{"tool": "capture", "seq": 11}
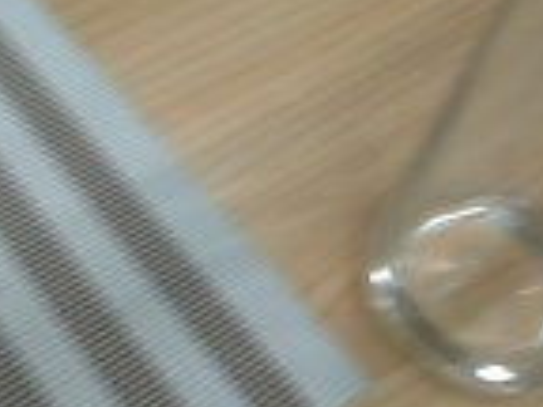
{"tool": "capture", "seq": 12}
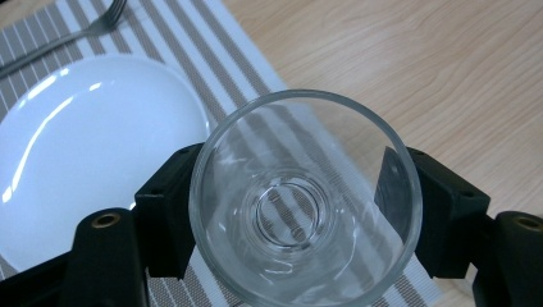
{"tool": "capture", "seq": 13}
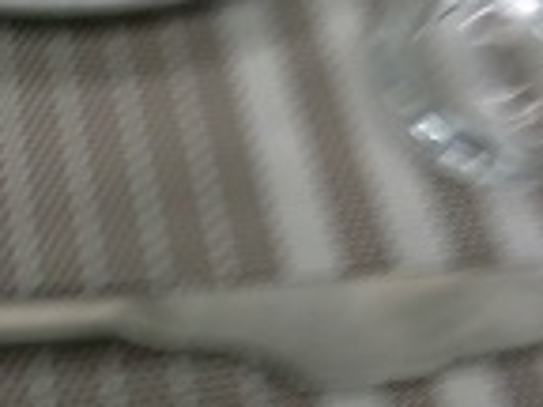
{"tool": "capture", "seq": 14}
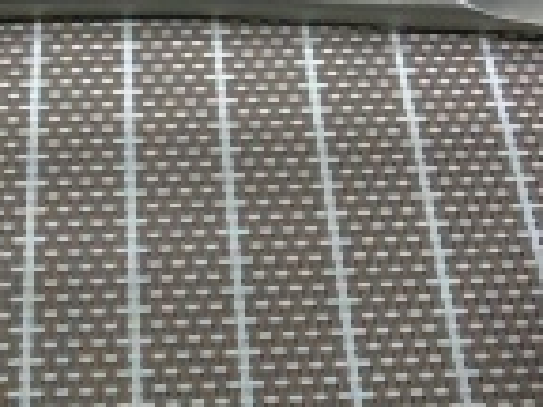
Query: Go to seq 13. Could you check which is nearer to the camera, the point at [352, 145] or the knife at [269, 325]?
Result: It's the knife at [269, 325].
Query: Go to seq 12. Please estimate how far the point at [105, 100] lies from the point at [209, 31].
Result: I get 4.7 in.
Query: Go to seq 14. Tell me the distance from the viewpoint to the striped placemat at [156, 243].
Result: Close to 4.1 in.
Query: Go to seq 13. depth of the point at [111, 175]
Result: Depth: 6.6 in.
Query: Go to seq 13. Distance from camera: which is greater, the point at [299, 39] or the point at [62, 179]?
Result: The point at [299, 39], by depth.
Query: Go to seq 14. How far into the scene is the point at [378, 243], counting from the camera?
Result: 4.2 in.
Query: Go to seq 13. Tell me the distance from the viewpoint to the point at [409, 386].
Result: Somewhere near 6.3 in.
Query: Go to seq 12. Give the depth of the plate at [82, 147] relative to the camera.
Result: 9.9 in.
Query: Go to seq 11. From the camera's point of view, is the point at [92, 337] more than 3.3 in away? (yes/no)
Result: Yes
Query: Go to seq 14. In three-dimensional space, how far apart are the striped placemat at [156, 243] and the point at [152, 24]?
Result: The distance is about 1.4 in.
